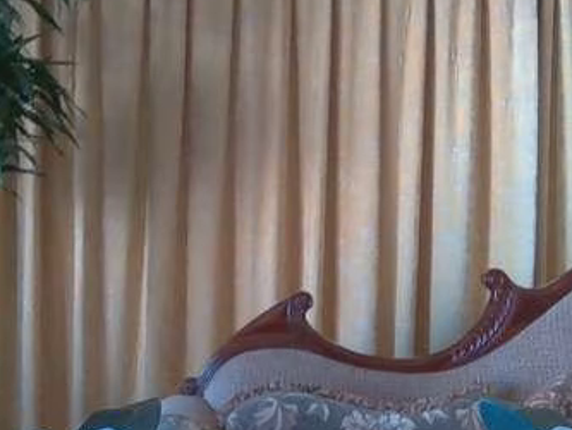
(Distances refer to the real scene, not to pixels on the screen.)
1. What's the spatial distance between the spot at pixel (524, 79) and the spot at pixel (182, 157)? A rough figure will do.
1.3 metres
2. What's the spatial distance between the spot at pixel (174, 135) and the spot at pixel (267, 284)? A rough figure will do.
0.7 metres
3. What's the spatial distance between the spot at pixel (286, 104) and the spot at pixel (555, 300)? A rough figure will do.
1.2 metres
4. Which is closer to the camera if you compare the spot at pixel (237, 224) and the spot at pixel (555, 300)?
the spot at pixel (555, 300)
